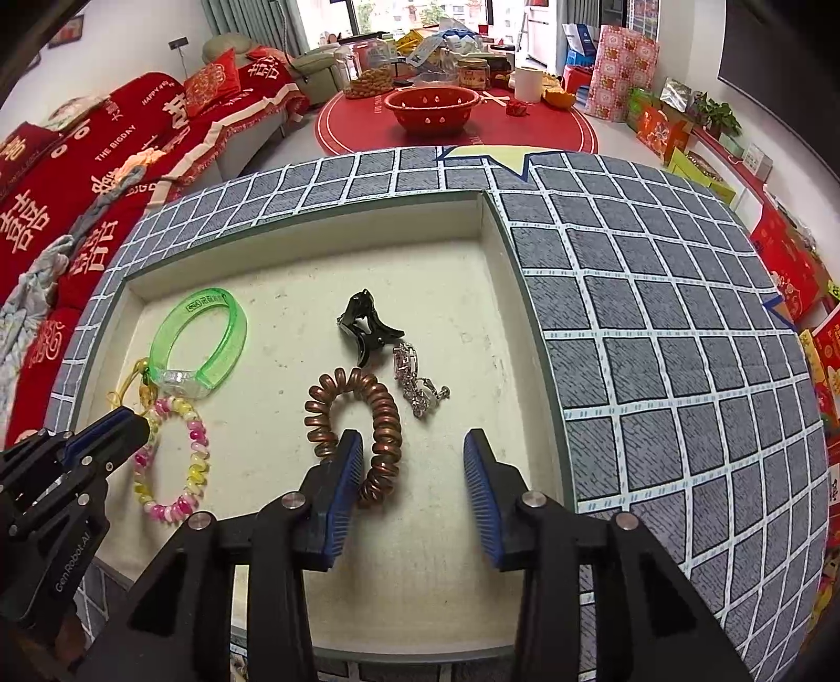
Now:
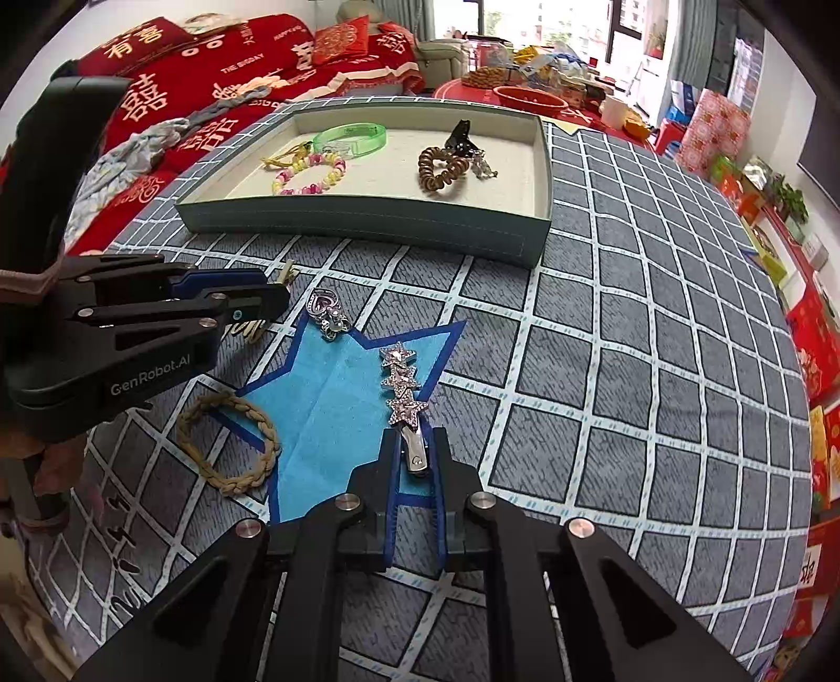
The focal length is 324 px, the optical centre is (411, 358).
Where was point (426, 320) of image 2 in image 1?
out of view
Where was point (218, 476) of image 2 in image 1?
out of view
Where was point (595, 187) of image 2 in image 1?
[604, 322]
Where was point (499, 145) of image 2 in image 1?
[429, 268]
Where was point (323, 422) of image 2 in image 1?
out of view
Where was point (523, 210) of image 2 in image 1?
hidden
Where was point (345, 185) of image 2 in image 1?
[220, 484]
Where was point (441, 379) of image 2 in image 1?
out of view
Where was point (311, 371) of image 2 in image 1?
out of view
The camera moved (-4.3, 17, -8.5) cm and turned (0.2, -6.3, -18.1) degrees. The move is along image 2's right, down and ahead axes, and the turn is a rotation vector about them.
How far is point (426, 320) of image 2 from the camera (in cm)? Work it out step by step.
Match in image 1: out of view, so can't triangulate
Depth ≈ 16.1 cm
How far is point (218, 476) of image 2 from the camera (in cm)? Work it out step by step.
Match in image 1: out of view, so can't triangulate
Depth ≈ 12.1 cm
